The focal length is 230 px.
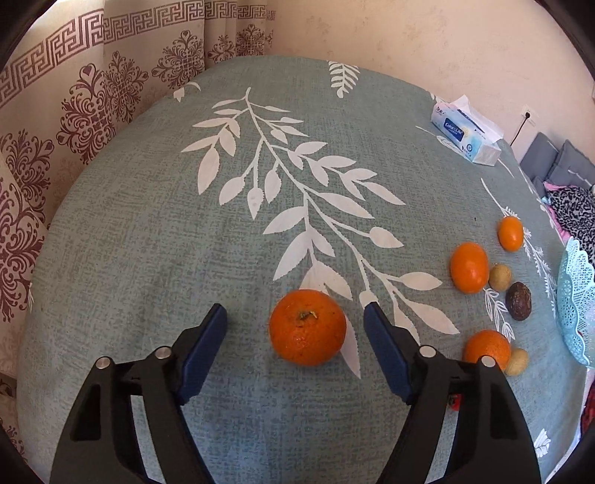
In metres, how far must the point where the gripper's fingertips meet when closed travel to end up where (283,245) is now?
0.042

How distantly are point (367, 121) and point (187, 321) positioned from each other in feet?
0.995

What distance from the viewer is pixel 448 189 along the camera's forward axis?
8.52 inches

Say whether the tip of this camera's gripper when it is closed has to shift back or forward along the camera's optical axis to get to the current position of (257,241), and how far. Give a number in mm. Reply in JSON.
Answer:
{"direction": "forward", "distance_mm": 21}

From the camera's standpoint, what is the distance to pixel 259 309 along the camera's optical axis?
0.127 m

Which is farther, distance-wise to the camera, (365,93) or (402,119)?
(365,93)

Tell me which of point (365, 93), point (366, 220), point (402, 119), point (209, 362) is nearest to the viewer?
point (209, 362)

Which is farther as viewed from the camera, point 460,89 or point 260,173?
point 460,89

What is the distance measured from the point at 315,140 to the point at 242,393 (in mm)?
229

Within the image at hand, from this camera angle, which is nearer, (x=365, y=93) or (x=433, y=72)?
(x=365, y=93)

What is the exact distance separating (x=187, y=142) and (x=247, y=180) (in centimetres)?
8.1

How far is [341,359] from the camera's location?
0.382 ft

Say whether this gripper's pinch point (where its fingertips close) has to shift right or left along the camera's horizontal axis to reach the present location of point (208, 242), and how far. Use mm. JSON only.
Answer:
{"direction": "left", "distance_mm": 57}

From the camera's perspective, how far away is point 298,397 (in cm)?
10.2

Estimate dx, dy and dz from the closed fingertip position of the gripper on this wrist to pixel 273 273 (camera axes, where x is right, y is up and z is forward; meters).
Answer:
(-0.013, 0.018, 0.010)

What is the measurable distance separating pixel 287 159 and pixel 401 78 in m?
1.057

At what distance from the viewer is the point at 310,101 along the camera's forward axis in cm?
27.8

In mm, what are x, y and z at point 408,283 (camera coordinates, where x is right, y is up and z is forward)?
(81, -27, 149)

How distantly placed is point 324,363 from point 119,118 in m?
0.429

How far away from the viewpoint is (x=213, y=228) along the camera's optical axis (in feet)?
0.494

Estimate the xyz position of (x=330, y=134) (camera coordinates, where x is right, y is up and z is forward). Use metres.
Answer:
(0.039, 0.125, 0.232)

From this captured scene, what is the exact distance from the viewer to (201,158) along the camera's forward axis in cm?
18.0

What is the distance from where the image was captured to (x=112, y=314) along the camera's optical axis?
0.099 meters

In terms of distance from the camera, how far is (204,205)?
15.8 centimetres

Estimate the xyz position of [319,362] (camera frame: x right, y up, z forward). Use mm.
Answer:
(12, -55, 99)

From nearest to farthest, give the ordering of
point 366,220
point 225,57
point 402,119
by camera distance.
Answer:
point 366,220 → point 402,119 → point 225,57

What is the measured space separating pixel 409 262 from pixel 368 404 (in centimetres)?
10.6
